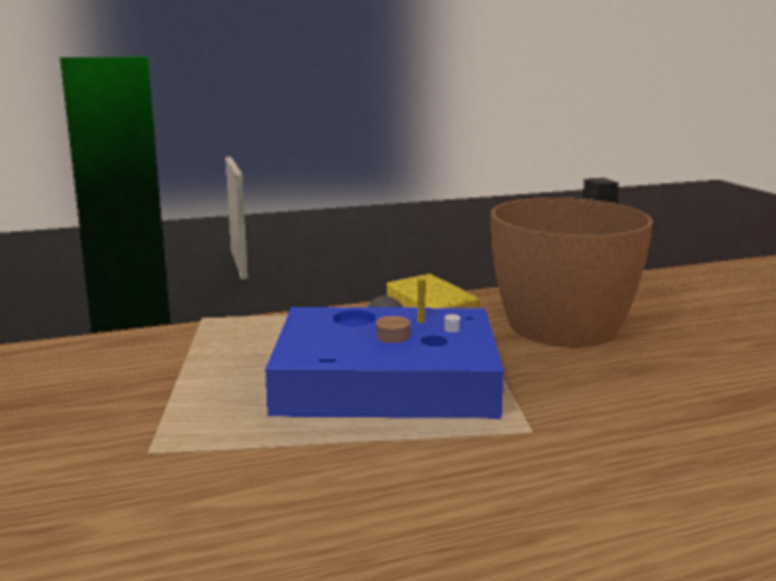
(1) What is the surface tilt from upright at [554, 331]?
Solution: about 18 deg
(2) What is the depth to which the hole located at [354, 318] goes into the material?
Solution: about 0.9 cm
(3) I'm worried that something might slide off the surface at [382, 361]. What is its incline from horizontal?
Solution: about 1 deg
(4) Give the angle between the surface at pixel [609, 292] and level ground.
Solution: about 79 deg
